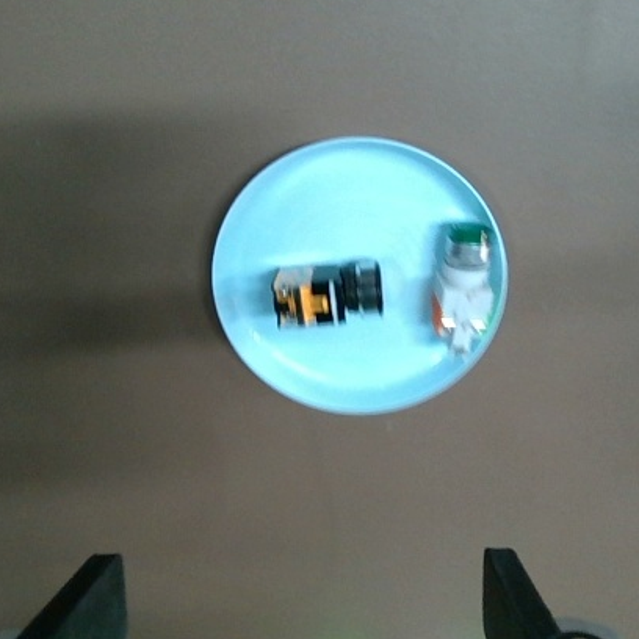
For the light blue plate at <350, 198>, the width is 186 millimetres.
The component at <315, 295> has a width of 36 millimetres.
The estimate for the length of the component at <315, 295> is 66 millimetres.
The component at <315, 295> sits 367 millimetres from the camera.
